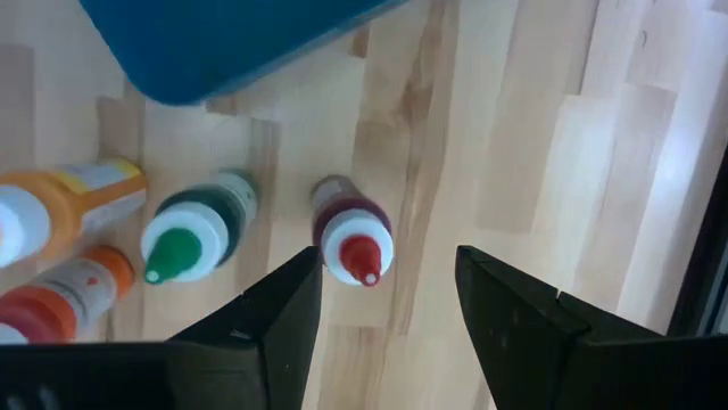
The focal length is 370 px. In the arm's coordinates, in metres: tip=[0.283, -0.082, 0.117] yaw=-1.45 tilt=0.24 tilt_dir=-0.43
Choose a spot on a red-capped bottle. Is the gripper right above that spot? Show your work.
Red-capped bottle: at (353, 226)
Going straight down, the gripper lands at: (380, 242)
Error right in the image ≈ -0.009 m
Error up in the image ≈ 0.005 m
Image right, in the arm's axes = (cos(yaw), sin(yaw)) = (cos(-1.45), sin(-1.45)) = (0.121, -0.993)
Image up, in the arm's axes = (-sin(yaw), cos(yaw)) = (0.993, 0.121)
Move = error right · image right + error up · image up = -0.009 · (0.121, -0.993) + 0.005 · (0.993, 0.121) = (0.004, 0.010) m
New position = tip + move = (0.283, -0.082) + (0.004, 0.010) = (0.287, -0.072) m
Distance to move = √(0.004² + 0.010²) = 0.011 m
Lined up (within 0.02 m)? 0.011 < 0.02, so yes
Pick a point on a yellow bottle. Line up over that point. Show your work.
Yellow bottle: at (64, 201)
Going straight down, the gripper lands at: (380, 242)
Error right in the image ≈ -0.119 m
Error up in the image ≈ 0.013 m
Image right, in the arm's axes = (cos(yaw), sin(yaw)) = (cos(-1.45), sin(-1.45)) = (0.121, -0.993)
Image up, in the arm's axes = (-sin(yaw), cos(yaw)) = (0.993, 0.121)
Move = error right · image right + error up · image up = -0.119 · (0.121, -0.993) + 0.013 · (0.993, 0.121) = (-0.001, 0.120) m
New position = tip + move = (0.283, -0.082) + (-0.001, 0.120) = (0.282, 0.038) m
Distance to move = √((-0.001)² + 0.120²) = 0.120 m
Lined up already (within 0.02 m)? 0.120 ≥ 0.02, so no
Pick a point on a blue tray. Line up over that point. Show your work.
Blue tray: at (193, 47)
Going straight down, the gripper lands at: (380, 242)
Error right in the image ≈ -0.089 m
Error up in the image ≈ 0.088 m
Image right, in the arm's axes = (cos(yaw), sin(yaw)) = (cos(-1.45), sin(-1.45)) = (0.121, -0.993)
Image up, in the arm's axes = (-sin(yaw), cos(yaw)) = (0.993, 0.121)
Move = error right · image right + error up · image up = -0.089 · (0.121, -0.993) + 0.088 · (0.993, 0.121) = (0.077, 0.099) m
New position = tip + move = (0.283, -0.082) + (0.077, 0.099) = (0.360, 0.017) m
Distance to move = √(0.077² + 0.099²) = 0.125 m
Lined up already (within 0.02 m)? 0.125 ≥ 0.02, so no
